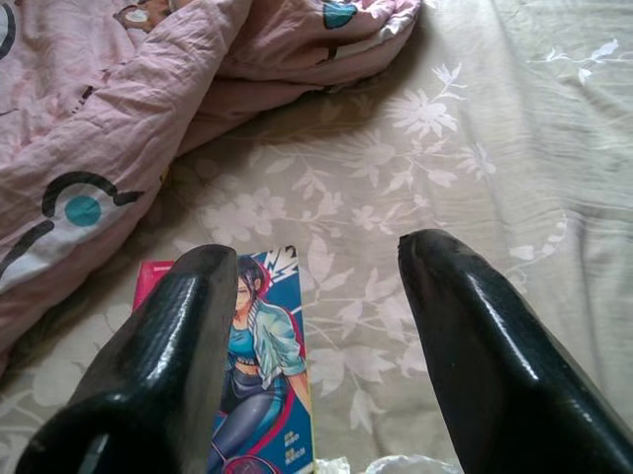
Query: Not the pixel distance, the real one: how far is pixel 332,271 from pixel 559,18? Use cm. Tell me briefly.
Result: 56.2 cm
Query: Tell me if pixel 391,401 is nearer to the camera than 20 cm.
Result: No
Query: Pixel 231,261 closer than pixel 332,271?
Result: Yes
Query: Pixel 368,127 closer than pixel 545,225?
Result: No
Query: Guess how far pixel 559,18 is from the lens. Use cm. Answer in a sentence.
Result: It's roughly 60.5 cm from the lens.
Query: Give me the range from the camera to pixel 12,202. Use cm. Answer in a sentence.
Result: That's 30.1 cm.
Query: Distance from pixel 368,127 to pixel 12,202? Use cm. Answer in a sentence.
Result: It's about 35.3 cm.
Query: Distance, pixel 545,225 to pixel 391,401? Use cm. Answer in a sentence.
Result: The distance is about 23.1 cm.
